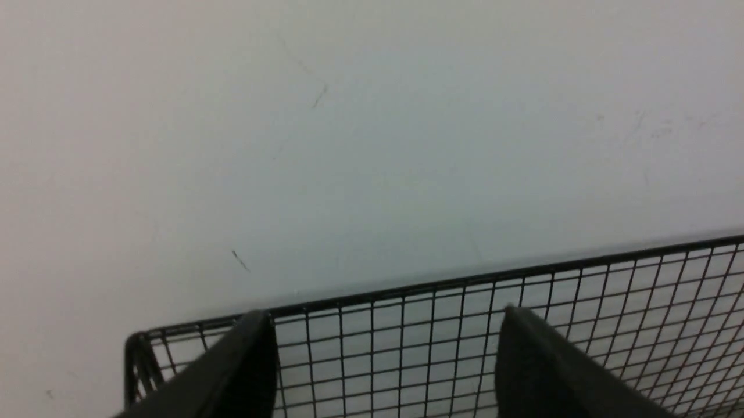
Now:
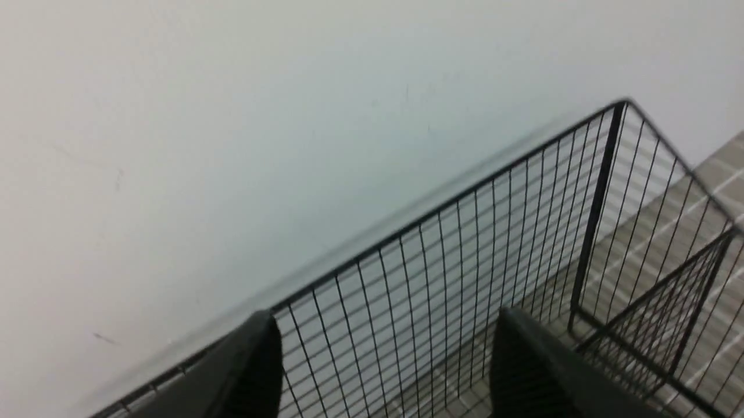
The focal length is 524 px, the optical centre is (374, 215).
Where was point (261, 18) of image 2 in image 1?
out of view
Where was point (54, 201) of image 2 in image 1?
[258, 78]
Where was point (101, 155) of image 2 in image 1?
[319, 45]
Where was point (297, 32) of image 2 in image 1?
out of view
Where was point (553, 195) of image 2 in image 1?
out of view
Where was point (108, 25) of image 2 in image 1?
out of view
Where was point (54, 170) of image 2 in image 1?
[271, 44]
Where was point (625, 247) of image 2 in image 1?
out of view
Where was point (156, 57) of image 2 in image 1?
out of view
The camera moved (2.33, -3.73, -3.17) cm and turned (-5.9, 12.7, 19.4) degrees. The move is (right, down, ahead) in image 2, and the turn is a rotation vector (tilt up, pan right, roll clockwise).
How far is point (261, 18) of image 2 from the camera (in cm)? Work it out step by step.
In image 1: out of view, so can't triangulate
Depth ≈ 20.2 cm
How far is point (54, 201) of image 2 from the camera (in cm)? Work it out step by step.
In image 1: (258, 78)
Lens distortion: small
Corrected for the turn = (258, 78) rotated by (5.9, -12.7, -19.4) degrees = (69, 78)
Shift in y = 78 - 201 = -123 px
Pixels from centre = 78 - 215 = -137 px
Depth = (focal length · move down - pixels from centre · move ahead) / shift = (524 · (-3.73) - (-137) · (-3.17)) / (-123) = (-1954.52 - 434.29) / (-123) = -2388.81 / (-123) = 19.4 cm
